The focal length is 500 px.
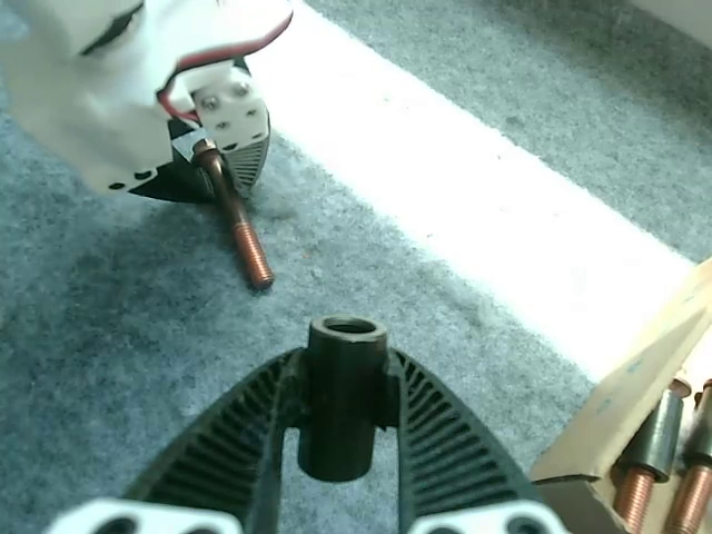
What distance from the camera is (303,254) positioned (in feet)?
0.75

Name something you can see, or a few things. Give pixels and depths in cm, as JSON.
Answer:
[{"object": "dark sleeve", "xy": [343, 392], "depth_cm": 11.9}]

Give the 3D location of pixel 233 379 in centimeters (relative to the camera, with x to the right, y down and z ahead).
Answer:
(-5.3, 4.4, 19.7)

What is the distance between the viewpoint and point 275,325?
0.689 ft

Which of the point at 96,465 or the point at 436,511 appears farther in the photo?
the point at 96,465

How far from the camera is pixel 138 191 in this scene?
7.87 inches

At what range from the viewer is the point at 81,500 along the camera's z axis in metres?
0.17

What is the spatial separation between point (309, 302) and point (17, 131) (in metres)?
0.16

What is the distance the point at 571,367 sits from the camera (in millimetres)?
223

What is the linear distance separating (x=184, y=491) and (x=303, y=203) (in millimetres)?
175

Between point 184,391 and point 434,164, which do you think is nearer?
point 184,391

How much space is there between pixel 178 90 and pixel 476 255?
0.511ft

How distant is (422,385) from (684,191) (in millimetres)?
254

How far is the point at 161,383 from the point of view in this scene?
0.19 m

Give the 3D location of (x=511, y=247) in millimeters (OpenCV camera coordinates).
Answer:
(70, -10, 249)

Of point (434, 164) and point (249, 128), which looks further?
point (434, 164)

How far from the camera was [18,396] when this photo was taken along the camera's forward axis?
0.18 metres

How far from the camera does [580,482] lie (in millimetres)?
154
